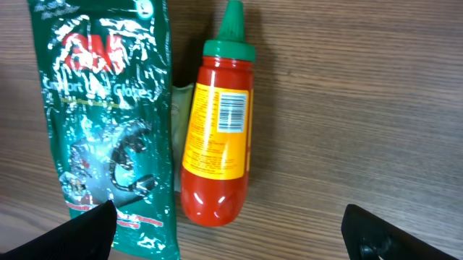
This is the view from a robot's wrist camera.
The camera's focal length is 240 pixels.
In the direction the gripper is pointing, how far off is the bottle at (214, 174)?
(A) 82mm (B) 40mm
A
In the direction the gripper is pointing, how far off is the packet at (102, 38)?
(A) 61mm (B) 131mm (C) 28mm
B
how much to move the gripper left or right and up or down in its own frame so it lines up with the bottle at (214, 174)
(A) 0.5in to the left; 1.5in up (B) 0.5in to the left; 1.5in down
B
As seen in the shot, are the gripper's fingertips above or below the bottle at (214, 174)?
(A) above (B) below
B
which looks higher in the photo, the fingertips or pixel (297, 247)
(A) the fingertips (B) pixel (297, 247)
A
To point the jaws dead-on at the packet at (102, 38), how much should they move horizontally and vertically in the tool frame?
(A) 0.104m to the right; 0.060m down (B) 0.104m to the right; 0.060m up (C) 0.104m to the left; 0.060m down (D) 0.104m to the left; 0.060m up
D
